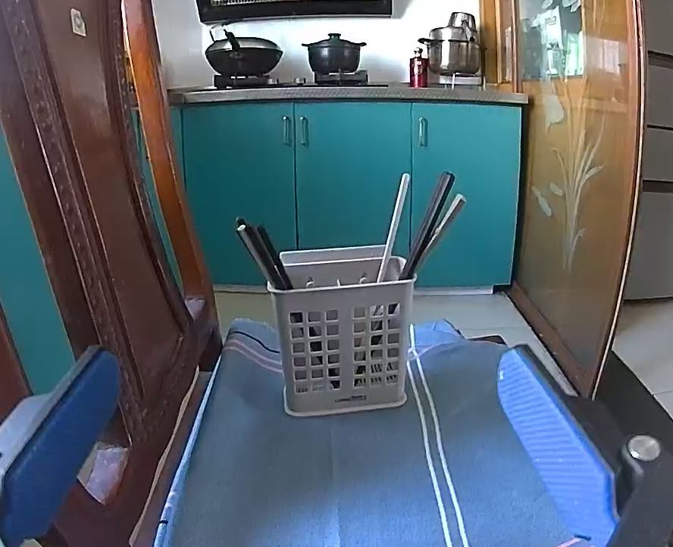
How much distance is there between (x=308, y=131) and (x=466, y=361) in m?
1.233

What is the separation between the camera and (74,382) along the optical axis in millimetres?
92

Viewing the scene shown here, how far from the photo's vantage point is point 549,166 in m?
1.426

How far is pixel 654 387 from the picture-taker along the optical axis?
3.752ft

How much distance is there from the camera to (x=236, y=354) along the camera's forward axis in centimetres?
55.3

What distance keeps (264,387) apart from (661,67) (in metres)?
1.755

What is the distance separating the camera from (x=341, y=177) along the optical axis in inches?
65.10

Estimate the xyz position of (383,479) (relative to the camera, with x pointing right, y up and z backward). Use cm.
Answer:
(4.5, -19.2, -40.4)

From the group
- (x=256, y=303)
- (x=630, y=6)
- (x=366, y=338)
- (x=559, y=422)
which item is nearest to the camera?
(x=559, y=422)

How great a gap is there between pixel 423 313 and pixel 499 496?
134.3 cm

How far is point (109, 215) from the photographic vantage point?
34.2 cm

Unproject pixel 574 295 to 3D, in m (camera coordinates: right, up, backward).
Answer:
(0.706, -0.083, -1.262)

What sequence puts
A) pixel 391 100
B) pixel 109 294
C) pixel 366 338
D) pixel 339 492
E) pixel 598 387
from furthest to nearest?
pixel 391 100 → pixel 598 387 → pixel 366 338 → pixel 339 492 → pixel 109 294

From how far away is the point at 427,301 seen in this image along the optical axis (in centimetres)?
178.4

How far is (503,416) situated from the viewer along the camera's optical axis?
469mm

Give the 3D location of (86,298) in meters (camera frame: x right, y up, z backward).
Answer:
(-0.169, -0.021, -0.285)

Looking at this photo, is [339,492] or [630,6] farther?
[630,6]

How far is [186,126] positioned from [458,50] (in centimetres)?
117.6

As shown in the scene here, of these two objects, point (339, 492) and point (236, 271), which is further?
point (236, 271)

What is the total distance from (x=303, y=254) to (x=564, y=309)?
112.5 centimetres

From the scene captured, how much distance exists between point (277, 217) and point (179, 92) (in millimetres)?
587

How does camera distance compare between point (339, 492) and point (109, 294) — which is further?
point (339, 492)

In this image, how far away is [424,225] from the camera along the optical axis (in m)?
0.437
